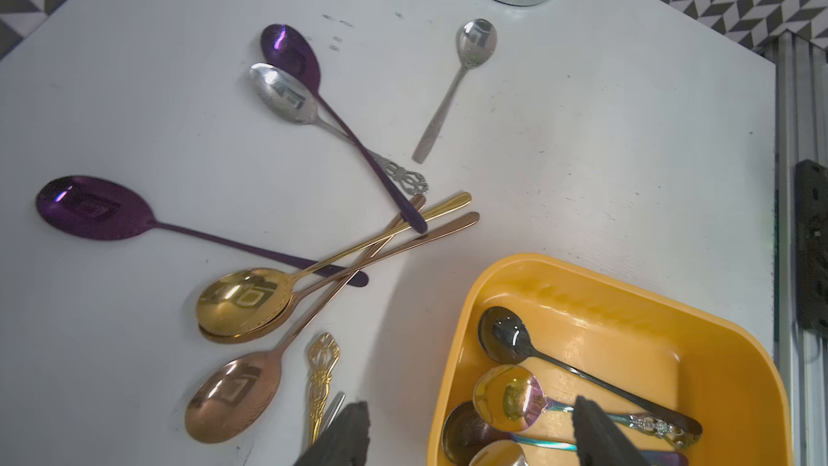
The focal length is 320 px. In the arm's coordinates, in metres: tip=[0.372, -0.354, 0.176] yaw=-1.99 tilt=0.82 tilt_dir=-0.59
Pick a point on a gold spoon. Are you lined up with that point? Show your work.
Gold spoon: pixel (241, 300)
Where the gripper would land if lowered straight down: (414, 368)
Gap right in the image ≈ -0.121 m
Gap up in the image ≈ 0.043 m
Image right, in the arm's axes = (cos(yaw), sin(yaw)) = (cos(-1.99), sin(-1.99)) = (-0.407, -0.913)
Image up, in the arm's axes = (-sin(yaw), cos(yaw)) = (0.913, -0.407)
Move = gap right * image right + gap up * image up = -0.121 * (-0.407, -0.913) + 0.043 * (0.913, -0.407) = (0.089, 0.093) m
Target = tip + move = (0.372, -0.354) + (0.089, 0.093) = (0.461, -0.261) m
Distance to move = sqrt(0.089^2 + 0.093^2) = 0.129 m
Lined up (within 0.02 m)? 0.129 >= 0.02, so no
